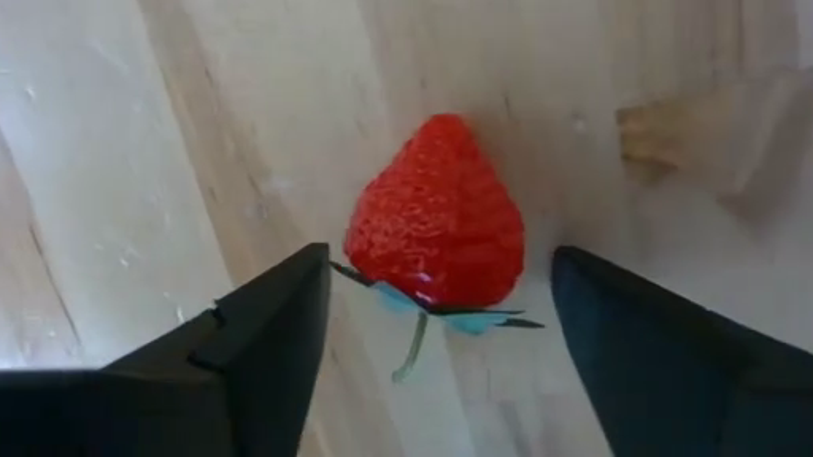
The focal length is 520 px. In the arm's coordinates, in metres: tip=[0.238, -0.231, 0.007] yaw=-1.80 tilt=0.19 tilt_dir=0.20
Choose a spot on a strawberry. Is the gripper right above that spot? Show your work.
Strawberry: at (432, 245)
Going straight down, the gripper lands at: (444, 264)
Offset right in the image ~ -0.002 m
Offset up in the image ~ 0.010 m
Image right, in the arm's axes = (cos(yaw), sin(yaw)) = (cos(-1.80), sin(-1.80)) = (-0.227, -0.974)
Image up, in the arm's axes = (-sin(yaw), cos(yaw)) = (0.974, -0.227)
Move = offset right * image right + offset up * image up = -0.002 * (-0.227, -0.974) + 0.010 * (0.974, -0.227) = (0.010, 0.000) m
Goal = tip + move = (0.238, -0.231) + (0.010, 0.000) = (0.248, -0.231) m
Length of the move = sqrt(0.010**2 + 0.000**2) = 0.010 m
Lined up (within 0.02 m)? 0.010 < 0.02, so yes
